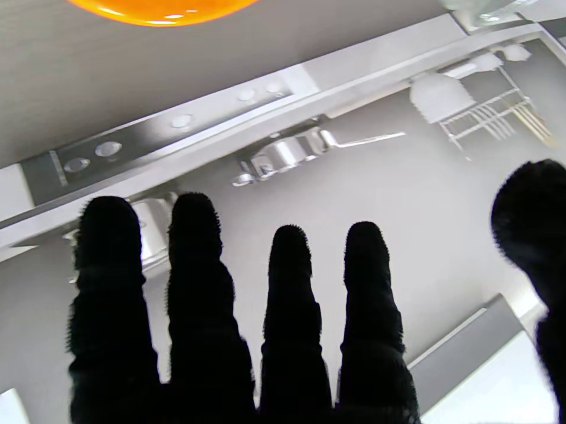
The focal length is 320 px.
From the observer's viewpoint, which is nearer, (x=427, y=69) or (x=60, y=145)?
(x=60, y=145)

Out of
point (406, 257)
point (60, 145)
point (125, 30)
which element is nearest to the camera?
point (125, 30)

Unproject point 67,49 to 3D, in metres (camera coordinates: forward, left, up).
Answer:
(0.254, 0.178, 0.135)

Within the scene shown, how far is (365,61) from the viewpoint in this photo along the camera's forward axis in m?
0.526

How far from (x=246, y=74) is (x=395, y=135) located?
24.1cm

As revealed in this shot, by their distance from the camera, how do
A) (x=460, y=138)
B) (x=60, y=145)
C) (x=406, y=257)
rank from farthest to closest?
(x=460, y=138)
(x=406, y=257)
(x=60, y=145)

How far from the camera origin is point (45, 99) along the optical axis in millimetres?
298

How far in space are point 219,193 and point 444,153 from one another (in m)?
0.353

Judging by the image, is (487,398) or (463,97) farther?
(463,97)

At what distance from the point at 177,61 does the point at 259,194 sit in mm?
186

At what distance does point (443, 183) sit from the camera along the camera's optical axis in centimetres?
50.1

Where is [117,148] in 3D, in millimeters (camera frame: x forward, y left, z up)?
(408, 216, 83)

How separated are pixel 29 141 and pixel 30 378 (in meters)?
0.257

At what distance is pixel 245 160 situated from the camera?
43.4 centimetres

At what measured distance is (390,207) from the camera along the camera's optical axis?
0.471m

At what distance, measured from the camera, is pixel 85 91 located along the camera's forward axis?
317 millimetres

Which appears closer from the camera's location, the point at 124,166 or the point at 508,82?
the point at 124,166

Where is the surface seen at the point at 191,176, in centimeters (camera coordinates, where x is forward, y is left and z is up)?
(41.5, 11.9, 4.7)

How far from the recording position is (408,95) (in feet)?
1.723

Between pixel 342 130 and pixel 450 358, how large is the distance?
339 mm

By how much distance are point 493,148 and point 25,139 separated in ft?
2.163

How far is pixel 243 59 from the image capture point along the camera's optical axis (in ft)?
1.348

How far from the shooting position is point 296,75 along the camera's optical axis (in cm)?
50.0
